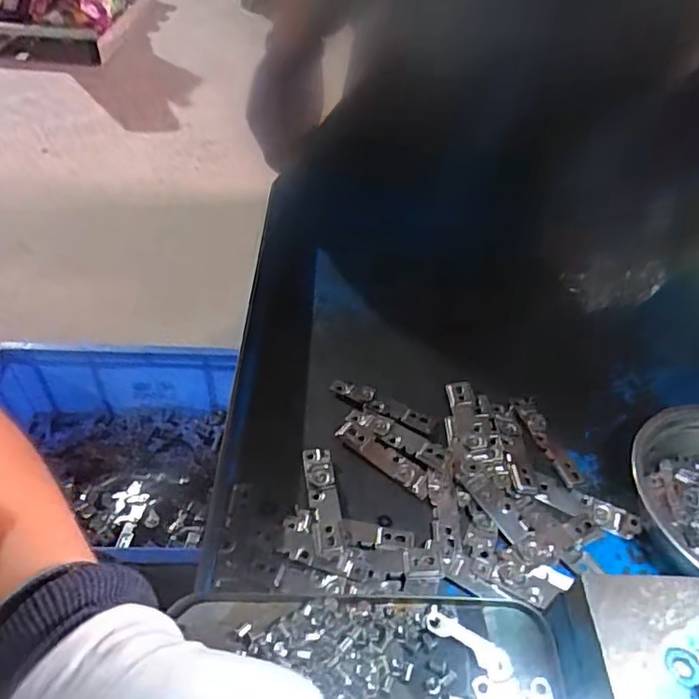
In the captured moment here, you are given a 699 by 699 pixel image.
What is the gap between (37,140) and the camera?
1.749 m

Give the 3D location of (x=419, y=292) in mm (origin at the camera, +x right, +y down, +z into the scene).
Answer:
(80, -66, 655)

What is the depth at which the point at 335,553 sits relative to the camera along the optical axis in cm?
36.0

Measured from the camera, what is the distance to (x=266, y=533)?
37.5cm

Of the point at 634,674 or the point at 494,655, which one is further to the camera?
the point at 494,655

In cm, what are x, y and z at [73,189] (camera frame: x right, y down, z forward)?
(-84.8, -49.2, 175.5)

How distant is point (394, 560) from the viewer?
0.365 meters

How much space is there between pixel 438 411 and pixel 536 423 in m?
0.077

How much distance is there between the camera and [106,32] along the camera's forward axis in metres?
2.032

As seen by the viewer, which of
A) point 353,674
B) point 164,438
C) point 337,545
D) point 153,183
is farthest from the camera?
point 153,183

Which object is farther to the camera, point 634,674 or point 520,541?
point 520,541

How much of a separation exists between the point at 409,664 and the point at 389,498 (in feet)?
0.432

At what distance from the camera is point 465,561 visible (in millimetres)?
370

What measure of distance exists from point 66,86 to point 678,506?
7.075ft

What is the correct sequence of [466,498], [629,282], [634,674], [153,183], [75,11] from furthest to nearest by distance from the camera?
[75,11] > [153,183] > [629,282] > [466,498] > [634,674]

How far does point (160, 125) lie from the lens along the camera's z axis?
1966mm

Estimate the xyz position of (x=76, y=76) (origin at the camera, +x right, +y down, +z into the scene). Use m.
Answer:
(-0.983, -0.983, 2.055)

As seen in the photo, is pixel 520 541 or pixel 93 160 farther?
pixel 93 160

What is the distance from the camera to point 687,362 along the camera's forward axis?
0.507m

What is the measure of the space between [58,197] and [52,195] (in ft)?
0.055

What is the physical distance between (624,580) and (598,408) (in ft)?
0.740

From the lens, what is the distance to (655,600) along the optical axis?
26.5 centimetres
